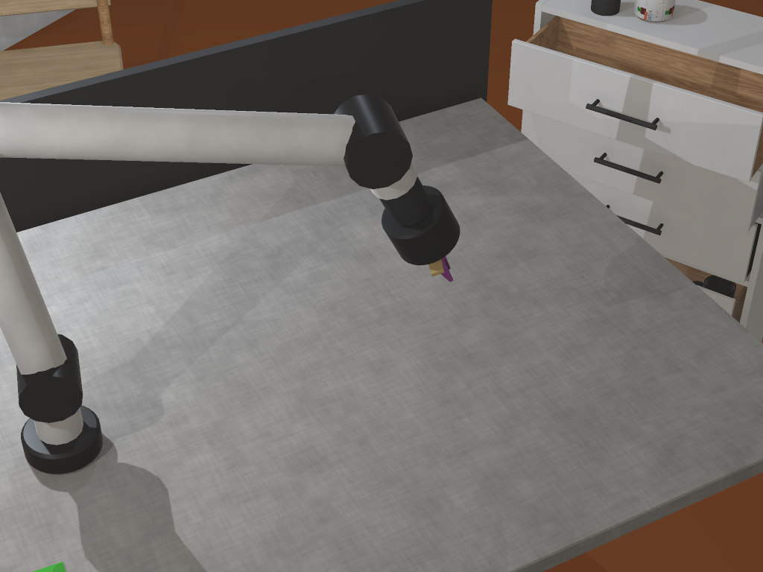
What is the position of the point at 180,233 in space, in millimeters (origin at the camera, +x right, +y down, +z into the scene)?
(-312, -82, 2061)

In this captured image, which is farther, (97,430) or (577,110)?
(577,110)

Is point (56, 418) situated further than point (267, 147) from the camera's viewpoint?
Yes

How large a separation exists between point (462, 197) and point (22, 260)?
2.758 ft

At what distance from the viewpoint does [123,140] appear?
4.614 feet

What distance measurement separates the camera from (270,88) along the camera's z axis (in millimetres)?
2141

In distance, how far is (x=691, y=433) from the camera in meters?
1.723

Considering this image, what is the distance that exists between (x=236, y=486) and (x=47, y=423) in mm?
246

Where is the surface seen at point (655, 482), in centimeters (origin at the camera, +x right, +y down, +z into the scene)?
(34.3, 24.6, 165.7)

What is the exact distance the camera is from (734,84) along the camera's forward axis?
270.2 centimetres

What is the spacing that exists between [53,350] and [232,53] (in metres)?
0.678

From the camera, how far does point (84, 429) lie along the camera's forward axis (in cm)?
168.2

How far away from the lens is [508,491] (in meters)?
1.645

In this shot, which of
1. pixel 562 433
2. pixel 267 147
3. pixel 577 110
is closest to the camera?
pixel 267 147

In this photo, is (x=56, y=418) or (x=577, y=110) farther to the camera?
(x=577, y=110)

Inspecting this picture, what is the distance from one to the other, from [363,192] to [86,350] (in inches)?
21.31

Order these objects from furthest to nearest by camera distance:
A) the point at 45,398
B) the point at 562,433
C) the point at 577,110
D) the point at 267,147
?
the point at 577,110 > the point at 562,433 > the point at 45,398 > the point at 267,147

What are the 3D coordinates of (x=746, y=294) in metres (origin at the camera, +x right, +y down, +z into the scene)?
(0.798, 0.019, 2.900)

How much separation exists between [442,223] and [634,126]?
1.183m

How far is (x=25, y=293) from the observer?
1.512 metres

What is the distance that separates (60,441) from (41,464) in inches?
1.48

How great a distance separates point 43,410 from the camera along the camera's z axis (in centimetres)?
160.3

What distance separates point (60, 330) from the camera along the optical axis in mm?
1884
